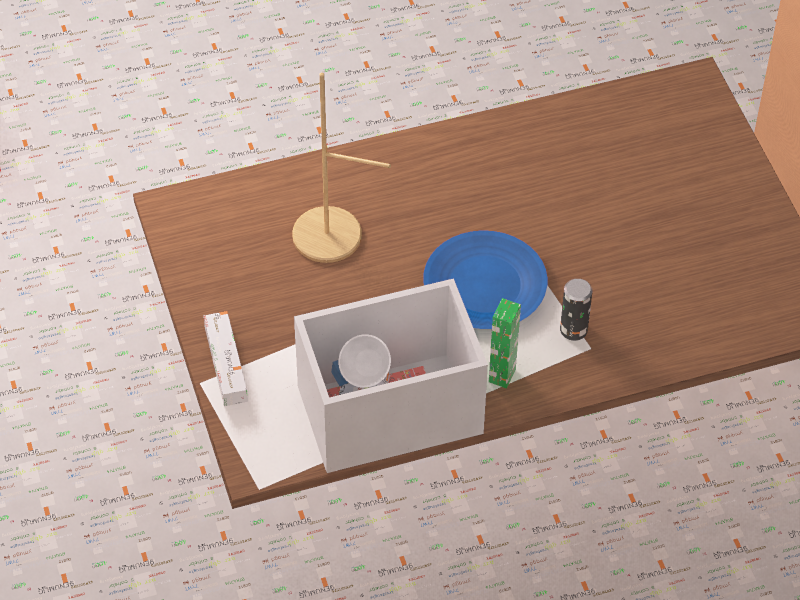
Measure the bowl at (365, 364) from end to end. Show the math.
True span ≈ 9.5 cm
Edges: (365, 334), (365, 387)
Span in the image = 387 − 334 = 53 px
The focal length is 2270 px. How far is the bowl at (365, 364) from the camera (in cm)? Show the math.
Depth = focal length × true span / span in the image = 2270 × 9.5 / 53 = 406.9 cm
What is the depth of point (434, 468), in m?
5.078
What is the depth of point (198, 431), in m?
5.134
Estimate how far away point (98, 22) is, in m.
5.898
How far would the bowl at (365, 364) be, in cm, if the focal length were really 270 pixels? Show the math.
Depth = focal length × true span / span in the image = 270 × 9.5 / 53 = 48.4 cm
